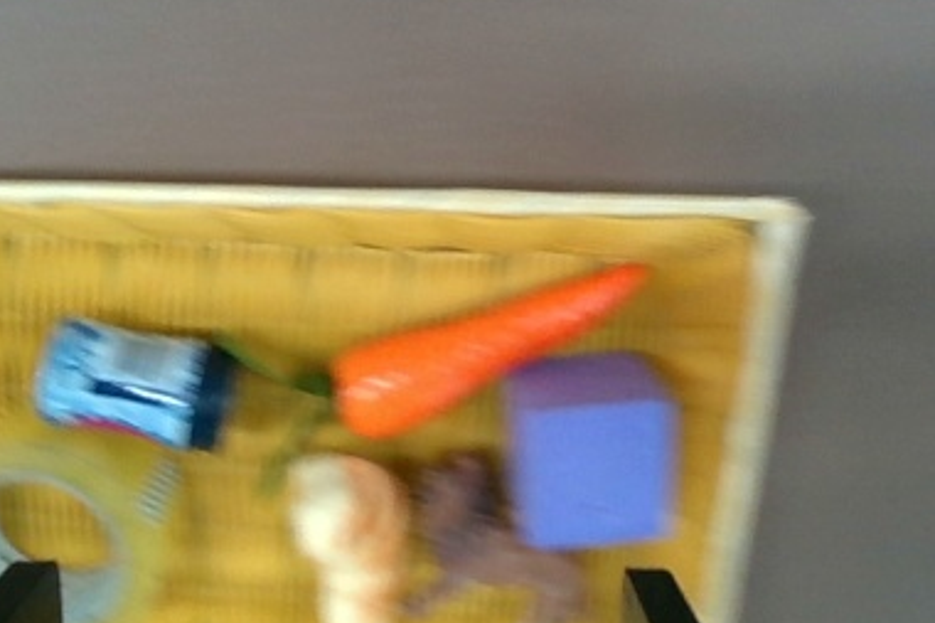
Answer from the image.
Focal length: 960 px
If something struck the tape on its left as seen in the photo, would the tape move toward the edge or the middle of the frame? the middle
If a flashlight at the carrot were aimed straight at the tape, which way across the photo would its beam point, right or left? left
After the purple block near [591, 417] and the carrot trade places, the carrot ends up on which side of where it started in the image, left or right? right
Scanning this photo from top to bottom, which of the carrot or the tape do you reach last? the tape
